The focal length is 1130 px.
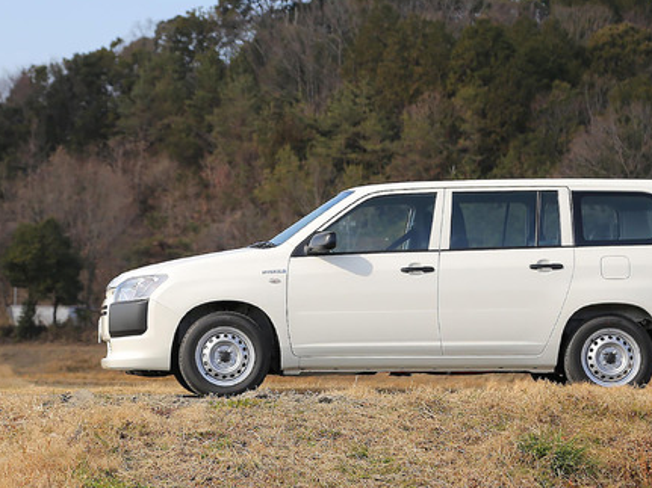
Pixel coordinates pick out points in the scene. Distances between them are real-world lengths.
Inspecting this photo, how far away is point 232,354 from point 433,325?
1.81m

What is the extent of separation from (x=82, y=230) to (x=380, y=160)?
1830cm

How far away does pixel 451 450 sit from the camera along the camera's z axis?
8.26 metres

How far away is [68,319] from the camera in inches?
2213

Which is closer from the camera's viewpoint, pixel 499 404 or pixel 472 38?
pixel 499 404

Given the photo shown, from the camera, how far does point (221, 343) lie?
10.1m

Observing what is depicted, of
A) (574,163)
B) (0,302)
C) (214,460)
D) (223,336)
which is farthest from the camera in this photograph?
(0,302)

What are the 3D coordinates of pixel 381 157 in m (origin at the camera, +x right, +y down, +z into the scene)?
(3.27, -5.04, 66.32)

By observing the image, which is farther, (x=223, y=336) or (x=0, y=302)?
(x=0, y=302)

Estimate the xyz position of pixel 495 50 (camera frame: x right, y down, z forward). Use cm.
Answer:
(1117, -1277, 7465)

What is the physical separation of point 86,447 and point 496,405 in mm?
3210

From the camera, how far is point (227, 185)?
3012 inches

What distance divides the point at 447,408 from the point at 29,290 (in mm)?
50746

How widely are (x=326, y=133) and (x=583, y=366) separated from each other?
64.0m

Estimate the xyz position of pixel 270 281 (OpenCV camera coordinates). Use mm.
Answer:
(-496, 335, 10068)

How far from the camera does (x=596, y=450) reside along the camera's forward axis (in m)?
8.28

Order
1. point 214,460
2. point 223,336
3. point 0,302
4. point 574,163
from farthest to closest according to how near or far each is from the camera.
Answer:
point 0,302
point 574,163
point 223,336
point 214,460

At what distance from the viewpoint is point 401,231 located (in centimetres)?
1038

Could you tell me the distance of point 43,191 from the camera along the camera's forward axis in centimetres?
7362

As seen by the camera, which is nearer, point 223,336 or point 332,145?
point 223,336

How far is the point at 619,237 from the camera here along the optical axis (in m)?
10.5

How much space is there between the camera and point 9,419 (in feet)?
29.9

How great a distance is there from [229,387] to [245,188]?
6623cm
